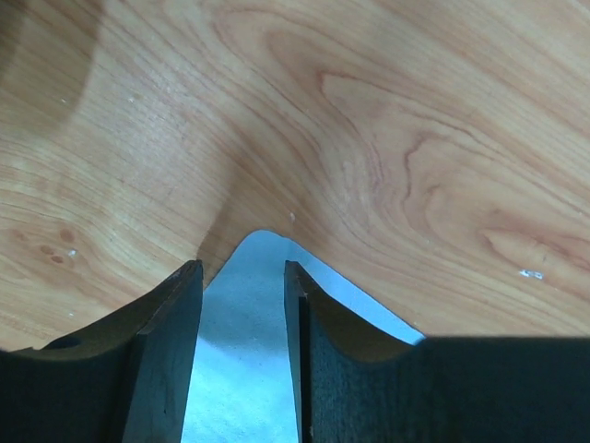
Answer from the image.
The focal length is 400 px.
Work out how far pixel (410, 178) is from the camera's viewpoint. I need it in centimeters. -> 14 cm.
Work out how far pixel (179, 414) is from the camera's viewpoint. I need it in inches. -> 4 in.
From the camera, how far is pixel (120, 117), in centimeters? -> 13 cm.
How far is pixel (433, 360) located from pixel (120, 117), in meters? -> 0.13 m.
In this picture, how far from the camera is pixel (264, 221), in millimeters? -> 147 mm.
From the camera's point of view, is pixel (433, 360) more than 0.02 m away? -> Yes.
